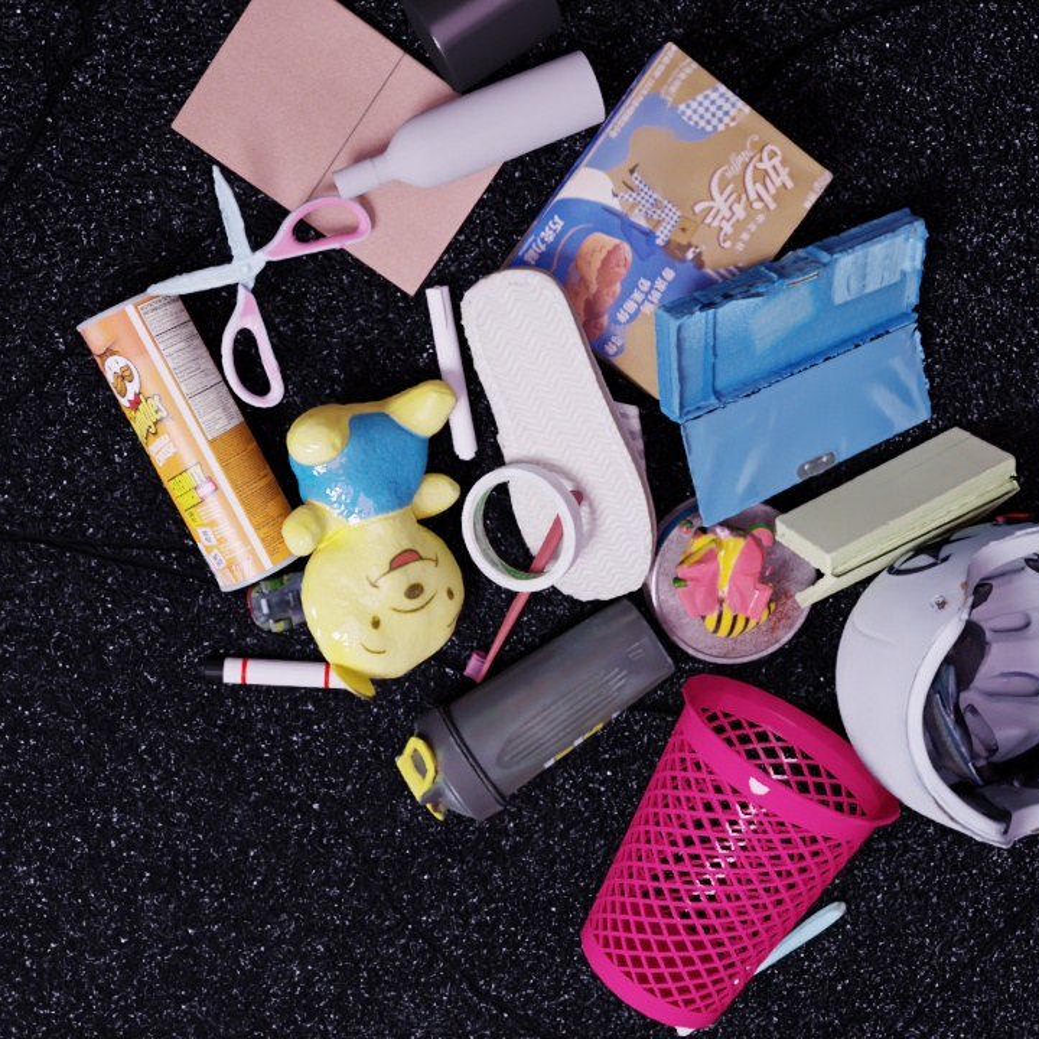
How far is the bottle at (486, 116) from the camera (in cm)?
94.4
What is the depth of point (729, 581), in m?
0.97
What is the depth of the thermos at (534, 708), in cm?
102.8
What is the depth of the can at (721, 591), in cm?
104.4
